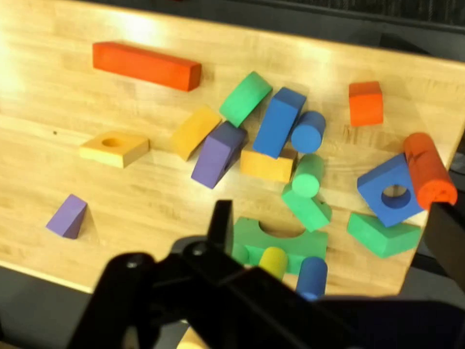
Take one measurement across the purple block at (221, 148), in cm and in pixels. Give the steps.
Physical span ~ 9.5 cm
Edge pixels: (203, 184), (233, 125)
Apparent span = sqrt((233 - 203)**2 + (184 - 125)**2) = 66 px
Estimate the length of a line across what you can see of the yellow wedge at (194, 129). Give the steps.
Physical span ~ 8.7 cm
Edge pixels: (175, 153), (212, 109)
Apparent span = sqrt((212 - 175)**2 + (153 - 109)**2) = 57 px
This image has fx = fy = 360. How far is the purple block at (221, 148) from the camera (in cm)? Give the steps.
Depth = focal length * physical span / apparent span = 360 * 9.5 / 66 = 51.8 cm
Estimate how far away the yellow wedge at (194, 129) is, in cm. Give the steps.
Depth = focal length * physical span / apparent span = 360 * 8.7 / 57 = 54.9 cm
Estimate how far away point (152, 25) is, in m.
0.508
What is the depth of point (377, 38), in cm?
132.1
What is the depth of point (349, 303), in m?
0.094
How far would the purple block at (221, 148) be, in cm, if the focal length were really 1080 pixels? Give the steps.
Depth = focal length * physical span / apparent span = 1080 * 9.5 / 66 = 155.5 cm
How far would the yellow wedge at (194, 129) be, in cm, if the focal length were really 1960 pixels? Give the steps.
Depth = focal length * physical span / apparent span = 1960 * 8.7 / 57 = 299.2 cm
